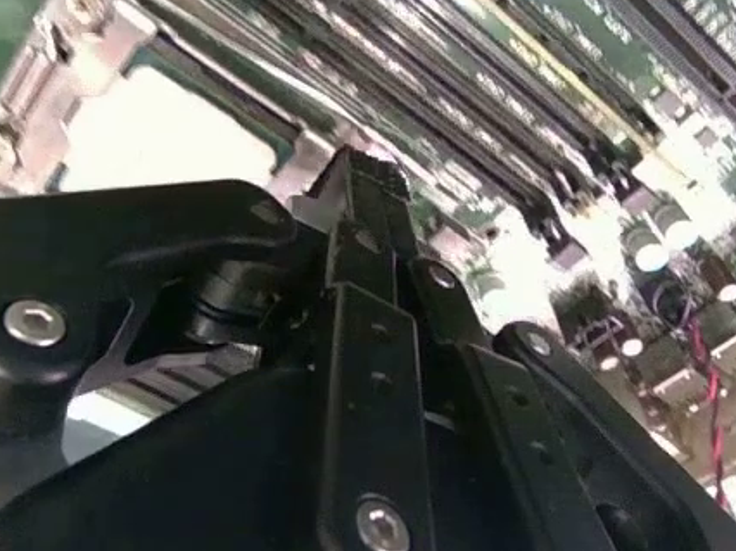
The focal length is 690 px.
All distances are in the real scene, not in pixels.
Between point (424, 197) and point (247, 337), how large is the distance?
0.079 meters

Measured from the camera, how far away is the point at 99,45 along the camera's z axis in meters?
0.140

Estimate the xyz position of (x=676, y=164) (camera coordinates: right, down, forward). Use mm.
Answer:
(77, -28, 176)

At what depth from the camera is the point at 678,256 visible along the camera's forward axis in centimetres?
19.5

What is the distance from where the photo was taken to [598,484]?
0.347ft

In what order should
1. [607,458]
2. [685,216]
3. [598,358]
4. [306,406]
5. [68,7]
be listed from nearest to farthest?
1. [306,406]
2. [607,458]
3. [68,7]
4. [685,216]
5. [598,358]

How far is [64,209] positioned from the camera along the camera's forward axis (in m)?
0.088

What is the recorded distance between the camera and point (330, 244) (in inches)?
4.74

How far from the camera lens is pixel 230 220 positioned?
0.348 ft

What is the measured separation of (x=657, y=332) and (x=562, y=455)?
5.11 inches

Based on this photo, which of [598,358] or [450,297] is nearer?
[450,297]

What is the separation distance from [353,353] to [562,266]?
97 millimetres

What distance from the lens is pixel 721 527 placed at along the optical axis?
0.320 ft

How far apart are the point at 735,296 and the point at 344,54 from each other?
124mm

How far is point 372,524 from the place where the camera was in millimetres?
67

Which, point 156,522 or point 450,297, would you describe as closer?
point 156,522

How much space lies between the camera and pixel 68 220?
87 mm

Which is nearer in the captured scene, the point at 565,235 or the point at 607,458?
the point at 607,458

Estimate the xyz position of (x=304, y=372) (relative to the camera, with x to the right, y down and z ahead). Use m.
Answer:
(-0.008, 0.013, 0.091)

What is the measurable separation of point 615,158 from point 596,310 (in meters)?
0.055

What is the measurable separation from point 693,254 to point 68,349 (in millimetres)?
174

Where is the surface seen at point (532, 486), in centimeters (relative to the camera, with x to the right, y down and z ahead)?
(1.9, 2.4, 8.1)

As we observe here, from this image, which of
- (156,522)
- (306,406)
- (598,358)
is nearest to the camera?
(156,522)
